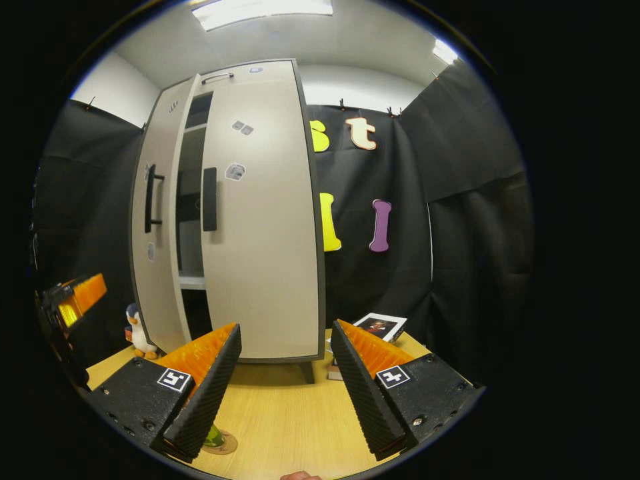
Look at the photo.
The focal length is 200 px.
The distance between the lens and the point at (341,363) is 11.0 cm.
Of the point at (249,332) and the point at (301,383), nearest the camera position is the point at (249,332).
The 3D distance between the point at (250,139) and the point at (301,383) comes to 67.2 cm.
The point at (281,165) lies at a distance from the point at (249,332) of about 37.5 cm.
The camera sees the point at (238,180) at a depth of 34.2 cm.
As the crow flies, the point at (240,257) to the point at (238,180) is 16.5 cm.
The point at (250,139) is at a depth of 34.5 cm.
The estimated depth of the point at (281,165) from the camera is 35.8 cm.
